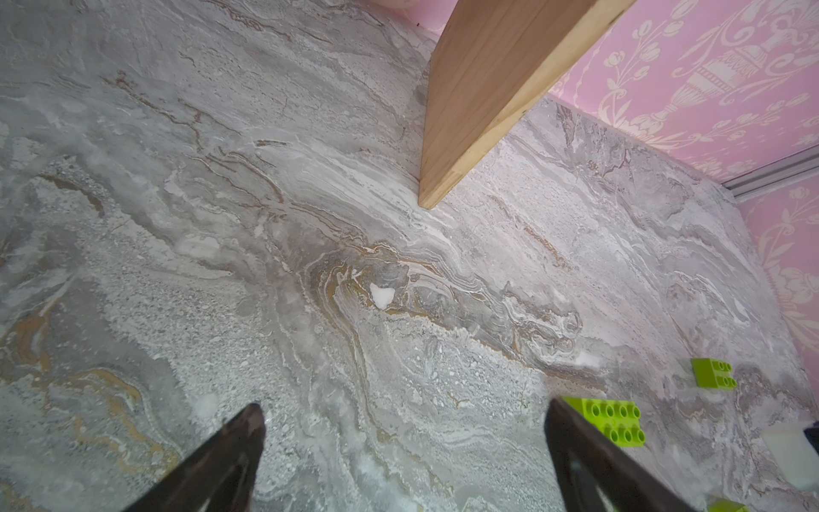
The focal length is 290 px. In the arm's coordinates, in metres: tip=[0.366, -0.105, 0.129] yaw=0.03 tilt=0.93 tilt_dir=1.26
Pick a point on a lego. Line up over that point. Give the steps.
Lego: at (612, 414)
Spot straight below the gripper: (336, 394)
Offset right in the picture ≈ 0.211 m
Offset up in the picture ≈ -0.017 m
Picture right, in the arm's axes = (cos(yaw), sin(yaw)) = (cos(0.03), sin(0.03)) = (1.000, 0.030)
Picture up, in the arm's axes = (-sin(yaw), cos(yaw)) = (-0.030, 1.000)
Move = offset right × picture right + offset up × picture up = 0.211 × (1.000, 0.030) + (-0.017) × (-0.030, 1.000) = (0.212, -0.011) m
New position = tip + move = (0.366, -0.105) + (0.212, -0.011) = (0.578, -0.116) m
Length of the move = √(0.212² + (-0.011)²) = 0.212 m
Lined up to begin with (within 0.02 m)? 0.212 ≥ 0.02, so no
